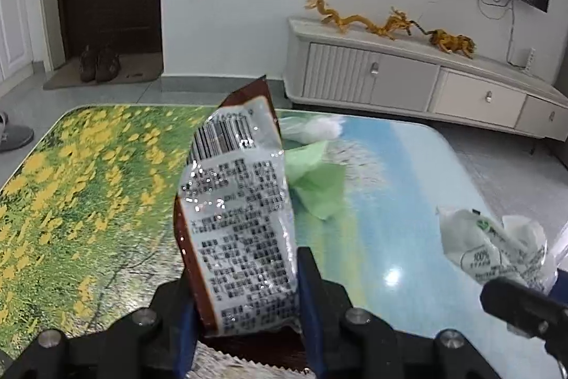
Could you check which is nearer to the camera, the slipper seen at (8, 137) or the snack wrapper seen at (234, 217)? The snack wrapper.
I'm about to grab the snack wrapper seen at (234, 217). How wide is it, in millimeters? ~39 mm.
